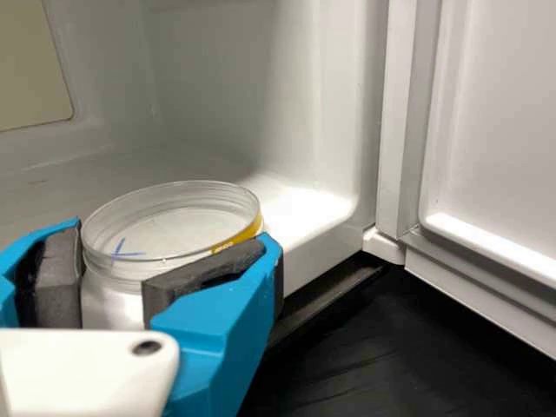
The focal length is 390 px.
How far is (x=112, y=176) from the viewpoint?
334 millimetres

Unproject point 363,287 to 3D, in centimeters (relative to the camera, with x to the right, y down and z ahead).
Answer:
(5.8, 5.4, 25.5)

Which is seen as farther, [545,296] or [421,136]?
[421,136]

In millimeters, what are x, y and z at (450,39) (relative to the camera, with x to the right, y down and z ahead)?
(75, -71, 169)

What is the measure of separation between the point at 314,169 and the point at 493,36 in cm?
12.7

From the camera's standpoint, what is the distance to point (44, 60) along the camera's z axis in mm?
345

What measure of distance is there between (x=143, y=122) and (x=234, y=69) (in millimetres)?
151

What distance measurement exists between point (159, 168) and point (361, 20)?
0.214 m

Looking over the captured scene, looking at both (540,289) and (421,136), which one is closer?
(540,289)

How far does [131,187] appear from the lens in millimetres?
310

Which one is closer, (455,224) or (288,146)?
(455,224)

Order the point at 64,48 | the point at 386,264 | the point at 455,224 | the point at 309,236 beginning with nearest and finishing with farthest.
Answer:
the point at 455,224, the point at 309,236, the point at 386,264, the point at 64,48

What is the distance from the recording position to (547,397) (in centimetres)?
19.4

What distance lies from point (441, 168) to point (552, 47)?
0.069 m

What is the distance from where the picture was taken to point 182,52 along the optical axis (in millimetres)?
348

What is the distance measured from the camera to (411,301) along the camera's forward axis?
0.873ft

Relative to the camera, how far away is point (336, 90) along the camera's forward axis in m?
0.222

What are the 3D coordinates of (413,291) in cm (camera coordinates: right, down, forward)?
(9.7, 6.0, 27.5)

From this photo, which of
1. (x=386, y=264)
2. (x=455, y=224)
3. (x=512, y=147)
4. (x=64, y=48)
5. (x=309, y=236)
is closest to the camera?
(x=512, y=147)

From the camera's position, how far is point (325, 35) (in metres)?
0.216

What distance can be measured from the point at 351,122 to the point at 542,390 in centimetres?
17.0

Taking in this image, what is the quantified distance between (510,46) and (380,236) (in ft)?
0.437

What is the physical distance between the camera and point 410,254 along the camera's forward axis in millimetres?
231
